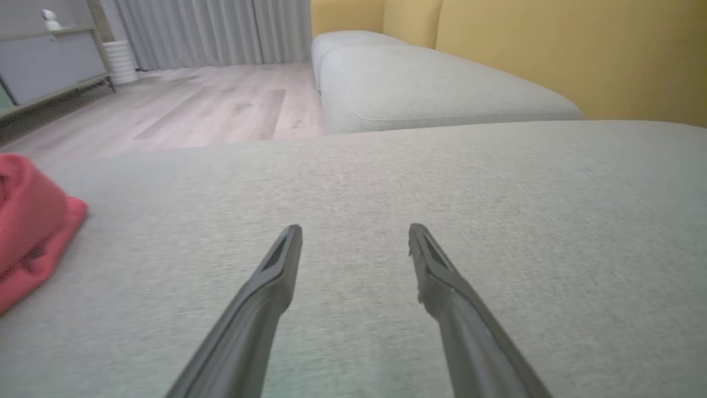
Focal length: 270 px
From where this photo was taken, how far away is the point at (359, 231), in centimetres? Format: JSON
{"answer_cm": 18.5}
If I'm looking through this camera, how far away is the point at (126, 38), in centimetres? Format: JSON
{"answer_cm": 282.8}
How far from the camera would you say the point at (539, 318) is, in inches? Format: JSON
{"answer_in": 5.3}
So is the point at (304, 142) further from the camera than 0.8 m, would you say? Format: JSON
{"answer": false}
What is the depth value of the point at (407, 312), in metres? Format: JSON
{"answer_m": 0.139}
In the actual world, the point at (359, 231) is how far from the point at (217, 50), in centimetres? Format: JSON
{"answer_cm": 375.2}
